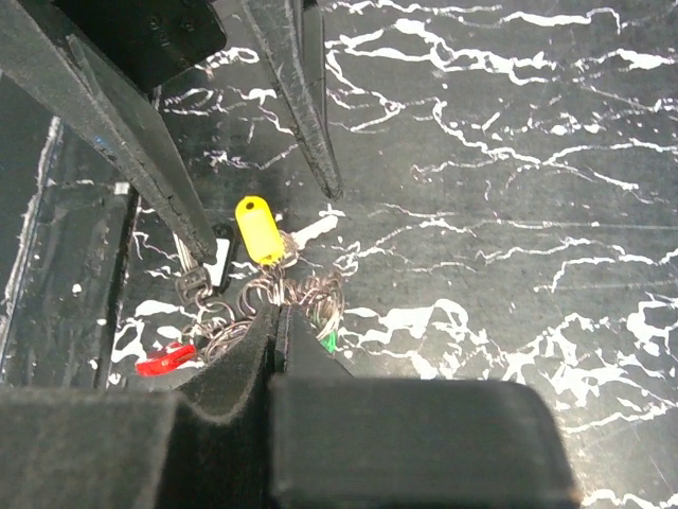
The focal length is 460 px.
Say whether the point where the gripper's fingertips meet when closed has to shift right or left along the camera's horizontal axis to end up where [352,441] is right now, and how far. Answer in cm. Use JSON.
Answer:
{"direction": "right", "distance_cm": 2.0}

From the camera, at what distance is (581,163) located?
312mm

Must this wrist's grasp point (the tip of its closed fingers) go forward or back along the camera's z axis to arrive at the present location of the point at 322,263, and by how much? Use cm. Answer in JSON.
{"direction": "forward", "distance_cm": 14.2}

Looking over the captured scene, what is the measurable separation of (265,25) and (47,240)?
0.839ft

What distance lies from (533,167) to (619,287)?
0.091 meters

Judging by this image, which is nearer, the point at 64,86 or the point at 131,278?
the point at 64,86

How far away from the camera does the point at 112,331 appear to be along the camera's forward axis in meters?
0.278

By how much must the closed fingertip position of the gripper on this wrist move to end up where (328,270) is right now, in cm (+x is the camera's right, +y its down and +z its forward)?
(1.2, -0.9, 14.0)

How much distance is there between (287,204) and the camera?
0.302 m

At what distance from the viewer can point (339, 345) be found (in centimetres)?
27.5

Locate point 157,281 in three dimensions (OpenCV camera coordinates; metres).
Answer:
(-0.117, 0.017, 0.286)

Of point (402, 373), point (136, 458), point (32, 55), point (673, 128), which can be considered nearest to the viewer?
point (136, 458)

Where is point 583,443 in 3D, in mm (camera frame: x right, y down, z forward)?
(133, 104, 259)

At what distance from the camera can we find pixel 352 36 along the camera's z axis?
1.130 ft

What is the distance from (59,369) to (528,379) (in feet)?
0.922

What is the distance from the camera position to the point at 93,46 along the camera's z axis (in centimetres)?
13.2

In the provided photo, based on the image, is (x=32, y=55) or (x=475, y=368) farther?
(x=475, y=368)

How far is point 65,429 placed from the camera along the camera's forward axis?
30mm

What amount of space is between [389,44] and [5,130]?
291 millimetres

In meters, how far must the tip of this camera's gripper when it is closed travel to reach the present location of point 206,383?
0.068

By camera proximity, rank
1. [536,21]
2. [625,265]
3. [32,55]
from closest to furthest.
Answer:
[32,55] → [625,265] → [536,21]

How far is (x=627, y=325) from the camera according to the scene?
0.279 meters

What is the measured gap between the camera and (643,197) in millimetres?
304

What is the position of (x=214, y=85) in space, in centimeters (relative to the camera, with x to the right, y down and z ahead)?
(-9.2, -12.4, 33.2)

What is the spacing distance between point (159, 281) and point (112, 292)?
0.105 ft

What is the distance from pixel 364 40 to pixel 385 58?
2.2cm

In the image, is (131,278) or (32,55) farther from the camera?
(131,278)
